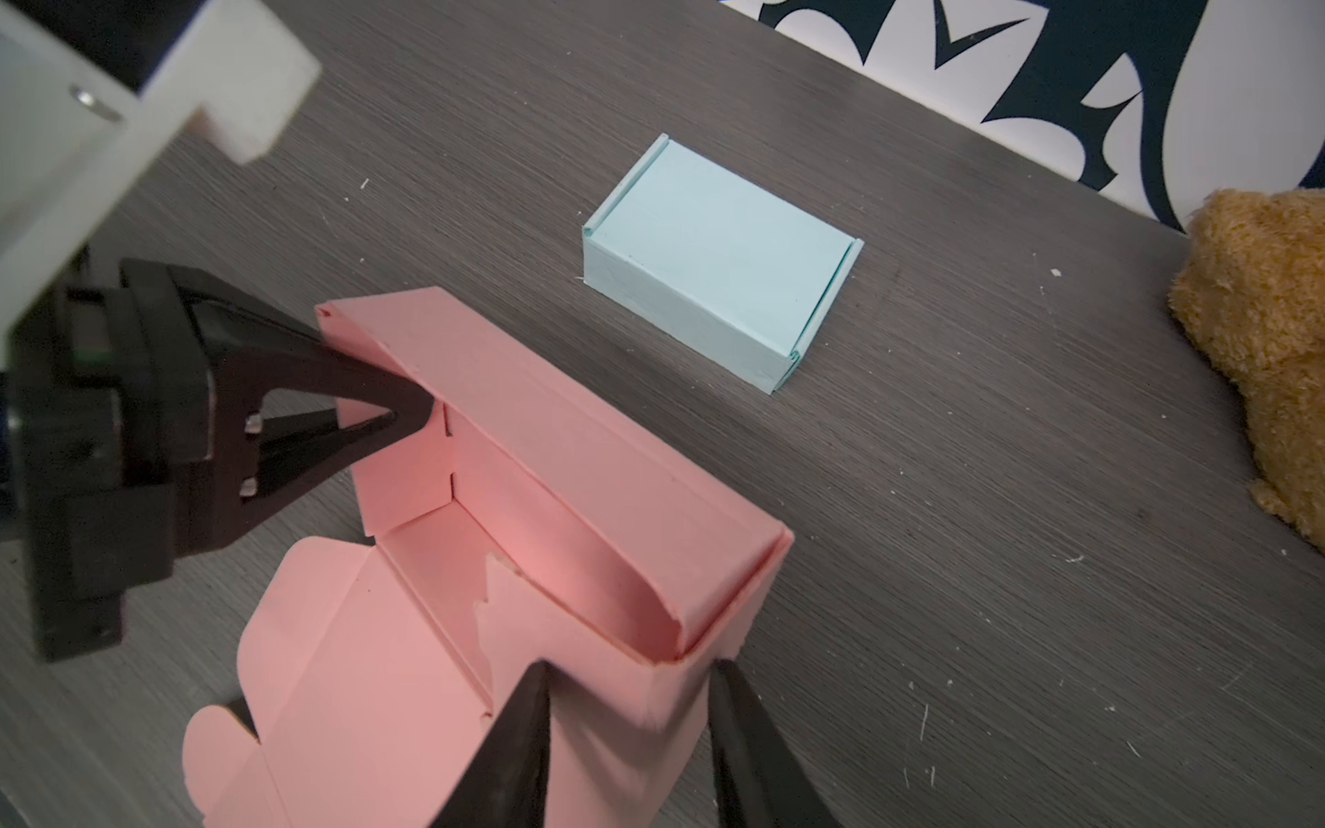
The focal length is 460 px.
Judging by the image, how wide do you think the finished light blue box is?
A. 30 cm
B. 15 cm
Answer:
B
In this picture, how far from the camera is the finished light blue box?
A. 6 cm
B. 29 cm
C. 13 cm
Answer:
B
